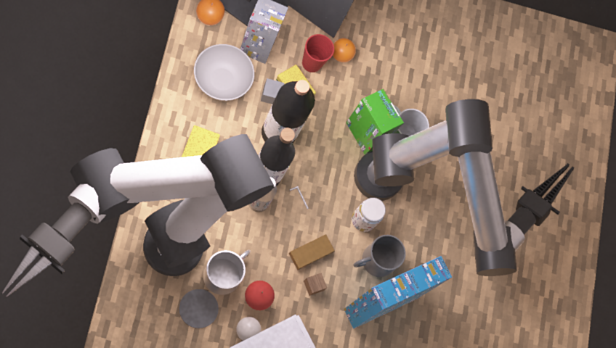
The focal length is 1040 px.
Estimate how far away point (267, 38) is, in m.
2.484
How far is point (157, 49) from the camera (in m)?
3.430
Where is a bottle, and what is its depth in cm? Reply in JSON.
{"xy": [289, 109], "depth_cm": 232.5}
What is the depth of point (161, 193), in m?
2.062
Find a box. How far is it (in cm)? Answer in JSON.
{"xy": [373, 119], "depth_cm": 244.8}
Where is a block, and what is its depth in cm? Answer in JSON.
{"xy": [315, 284], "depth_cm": 243.3}
